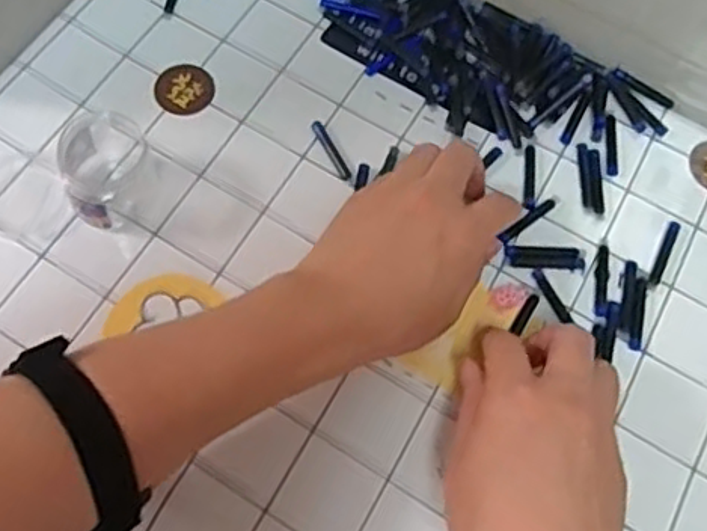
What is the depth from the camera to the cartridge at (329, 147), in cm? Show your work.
Edges: (313, 121), (349, 181)
Actual span parallel to the image plane ≈ 4.6 cm
Span in the image = √((349 − 313)² + (181 − 121)²) = 70 px
Focal length ≈ 850 px
Distance = focal length × actual span / span in the image = 850 × 4.6 / 70 = 55.9 cm
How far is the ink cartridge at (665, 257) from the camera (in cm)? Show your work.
Edges: (676, 221), (651, 286)
Actual span parallel to the image plane ≈ 4.4 cm
Span in the image = √((676 − 651)² + (286 − 221)²) = 70 px
Distance = focal length × actual span / span in the image = 850 × 4.4 / 70 = 53.4 cm
